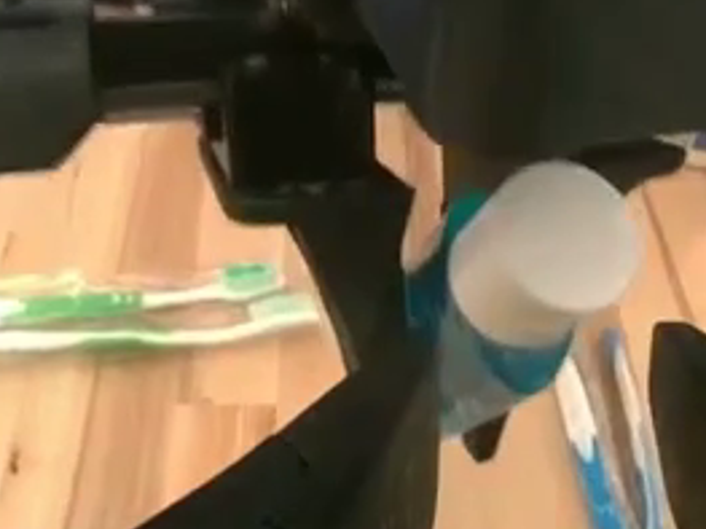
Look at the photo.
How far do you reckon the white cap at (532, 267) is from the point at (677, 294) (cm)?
39.3 cm
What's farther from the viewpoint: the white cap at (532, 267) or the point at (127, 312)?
The point at (127, 312)
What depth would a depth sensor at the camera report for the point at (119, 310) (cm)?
42.1 cm
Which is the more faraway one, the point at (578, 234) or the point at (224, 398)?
The point at (224, 398)
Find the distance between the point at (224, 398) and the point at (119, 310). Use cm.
6.6 cm
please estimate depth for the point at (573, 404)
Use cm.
40.7 cm
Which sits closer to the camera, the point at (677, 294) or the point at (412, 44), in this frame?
The point at (412, 44)
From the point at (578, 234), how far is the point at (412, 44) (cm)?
3.6 cm
